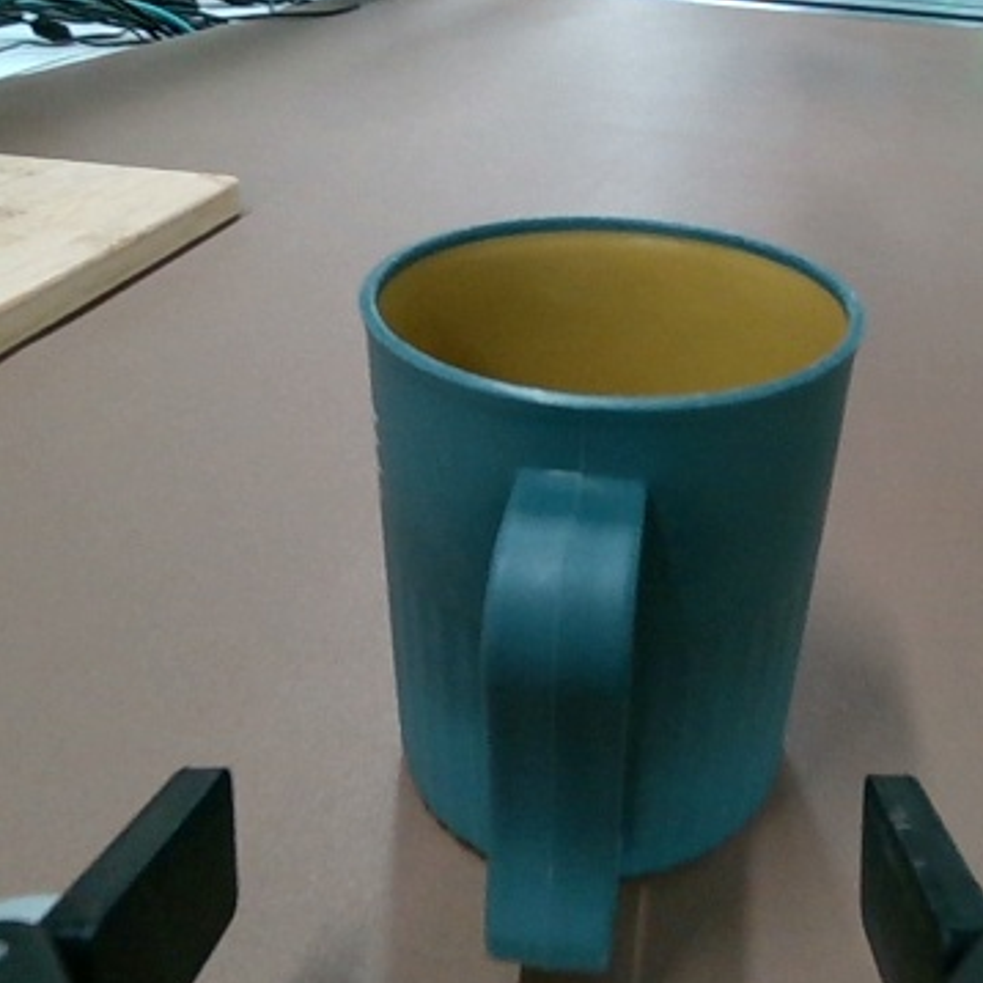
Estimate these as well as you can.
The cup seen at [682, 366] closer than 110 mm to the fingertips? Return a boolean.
true

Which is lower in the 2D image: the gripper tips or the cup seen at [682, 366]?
the gripper tips

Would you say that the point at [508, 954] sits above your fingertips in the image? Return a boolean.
false

